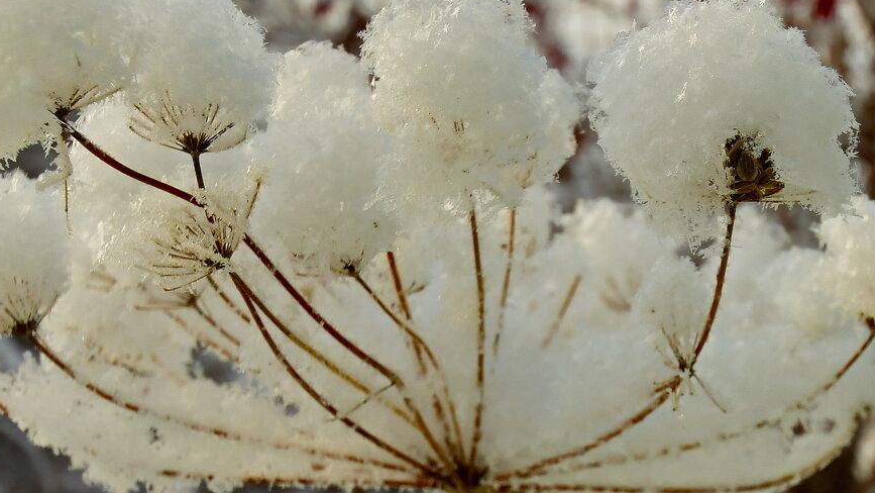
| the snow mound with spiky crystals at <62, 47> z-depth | 6.1 inches. |
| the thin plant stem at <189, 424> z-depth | 8.1 inches. |
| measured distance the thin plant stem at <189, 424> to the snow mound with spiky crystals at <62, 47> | 2.7 inches. |
